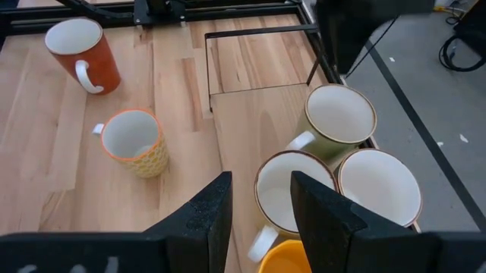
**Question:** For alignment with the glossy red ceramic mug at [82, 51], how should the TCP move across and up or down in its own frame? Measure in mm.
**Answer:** left: 275, then up: 48

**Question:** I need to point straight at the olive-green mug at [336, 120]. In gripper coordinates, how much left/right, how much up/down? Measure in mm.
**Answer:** right: 112, then down: 34

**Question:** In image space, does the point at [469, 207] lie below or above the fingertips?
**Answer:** below

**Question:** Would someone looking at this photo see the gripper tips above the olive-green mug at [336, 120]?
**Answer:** no

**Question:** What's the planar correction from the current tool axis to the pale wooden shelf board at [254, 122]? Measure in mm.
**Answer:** right: 14, then down: 75

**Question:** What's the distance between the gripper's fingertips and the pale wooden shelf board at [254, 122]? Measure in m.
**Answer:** 0.343

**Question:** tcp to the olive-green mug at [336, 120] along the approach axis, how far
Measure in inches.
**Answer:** 8.3

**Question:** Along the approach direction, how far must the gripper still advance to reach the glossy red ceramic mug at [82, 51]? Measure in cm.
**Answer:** 33.4

